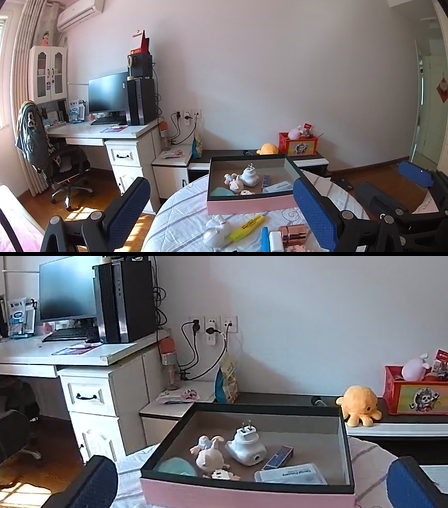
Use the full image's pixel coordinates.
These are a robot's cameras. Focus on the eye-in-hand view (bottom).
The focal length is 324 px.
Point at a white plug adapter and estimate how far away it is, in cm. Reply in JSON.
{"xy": [247, 443], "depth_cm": 48.9}
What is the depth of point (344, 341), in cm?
148.9
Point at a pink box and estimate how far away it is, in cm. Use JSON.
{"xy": [246, 499], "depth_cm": 38.1}
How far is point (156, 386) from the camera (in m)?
1.54
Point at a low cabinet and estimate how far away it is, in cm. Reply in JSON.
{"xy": [413, 429], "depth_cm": 117.9}
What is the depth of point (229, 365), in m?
1.55
